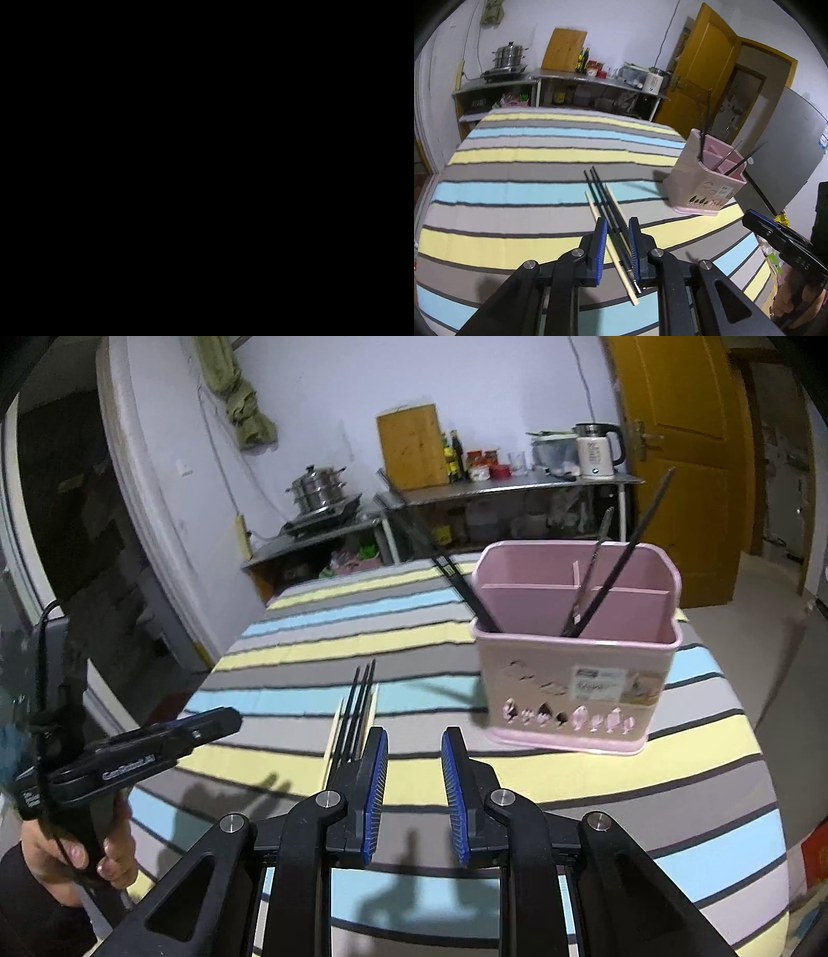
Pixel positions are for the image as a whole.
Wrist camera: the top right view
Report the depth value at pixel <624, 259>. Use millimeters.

About 201 millimeters.

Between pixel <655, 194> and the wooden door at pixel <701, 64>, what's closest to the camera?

Pixel <655, 194>.

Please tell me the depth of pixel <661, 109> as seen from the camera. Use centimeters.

About 143.8 centimeters.

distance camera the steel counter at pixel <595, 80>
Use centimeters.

About 103.9 centimeters.

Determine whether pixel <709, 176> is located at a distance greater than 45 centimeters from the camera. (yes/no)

No.

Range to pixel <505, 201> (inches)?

About 8.0 inches.

